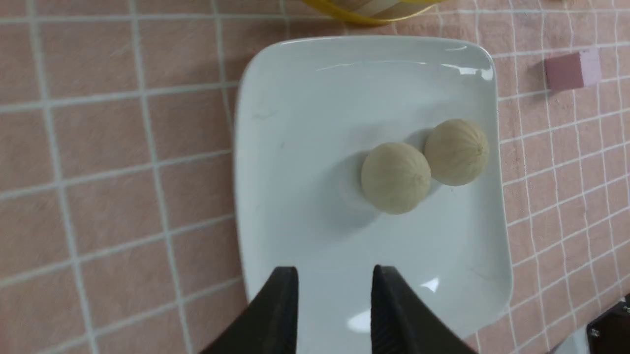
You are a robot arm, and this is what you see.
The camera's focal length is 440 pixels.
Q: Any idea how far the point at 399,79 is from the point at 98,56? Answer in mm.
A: 209 millimeters
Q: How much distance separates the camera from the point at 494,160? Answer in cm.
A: 39.0 centimeters
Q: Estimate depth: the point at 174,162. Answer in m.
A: 0.265 meters
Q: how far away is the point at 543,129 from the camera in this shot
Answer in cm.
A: 45.8 centimeters
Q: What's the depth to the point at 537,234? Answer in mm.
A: 445 millimeters
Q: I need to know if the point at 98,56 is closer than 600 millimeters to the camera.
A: Yes
